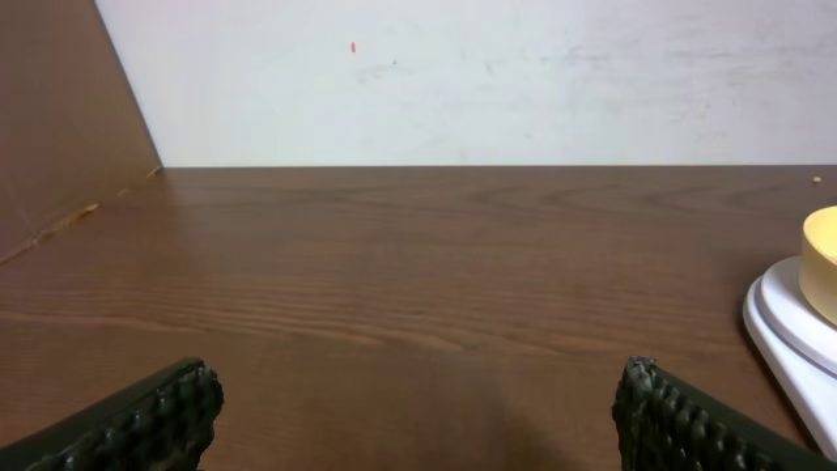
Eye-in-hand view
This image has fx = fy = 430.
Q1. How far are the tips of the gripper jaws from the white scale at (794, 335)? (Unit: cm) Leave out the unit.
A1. 28.6

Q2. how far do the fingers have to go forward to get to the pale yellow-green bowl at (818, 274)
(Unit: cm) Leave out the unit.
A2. 15.0

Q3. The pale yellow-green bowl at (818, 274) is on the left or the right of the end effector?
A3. right

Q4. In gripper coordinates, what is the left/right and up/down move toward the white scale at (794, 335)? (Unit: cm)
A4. 23.2 right, then 9.7 down

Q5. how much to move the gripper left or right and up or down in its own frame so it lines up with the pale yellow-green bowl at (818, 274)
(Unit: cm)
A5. 24.2 right, then 6.1 down

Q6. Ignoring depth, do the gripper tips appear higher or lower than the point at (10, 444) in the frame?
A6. higher

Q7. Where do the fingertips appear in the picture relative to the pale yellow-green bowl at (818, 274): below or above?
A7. below

